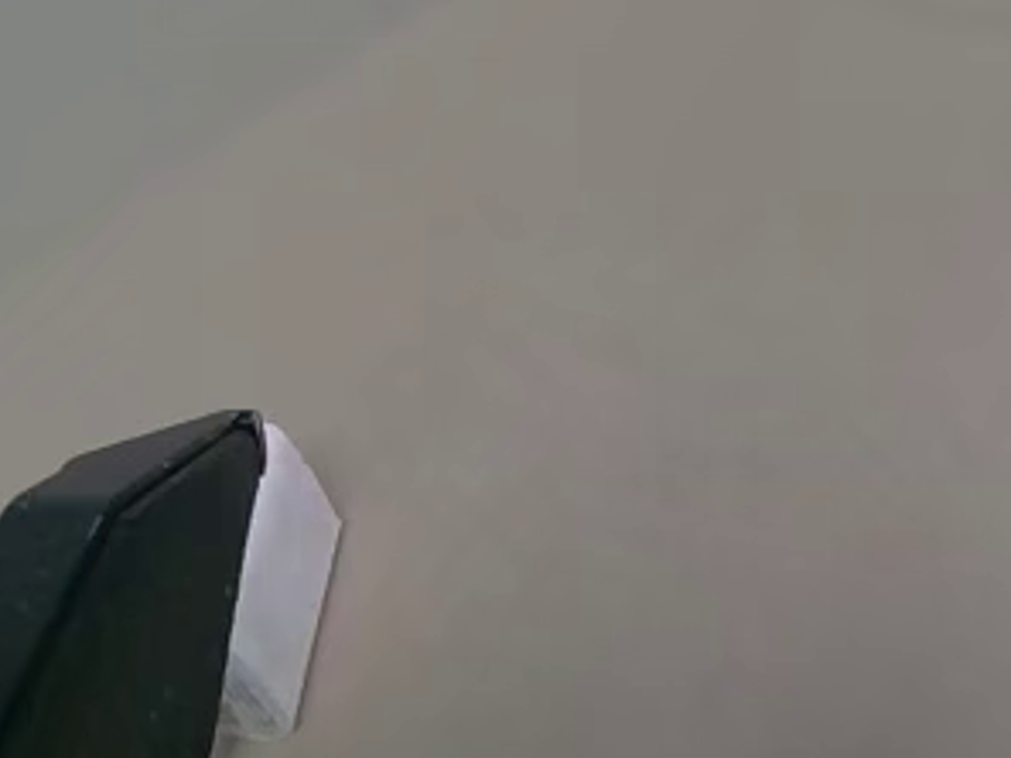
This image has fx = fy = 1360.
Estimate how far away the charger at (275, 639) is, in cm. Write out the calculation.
True size ≈ 4.9 cm
Edge pixels: (260, 738), (305, 461)
Size in pixels = √((305 - 260)² + (738 - 461)²) = 281 px
Depth = focal length · true size / size in pixels = 1360 · 4.9 / 281 = 23.7 cm
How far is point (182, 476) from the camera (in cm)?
8.4
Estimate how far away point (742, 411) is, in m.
0.269
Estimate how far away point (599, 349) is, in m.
0.287
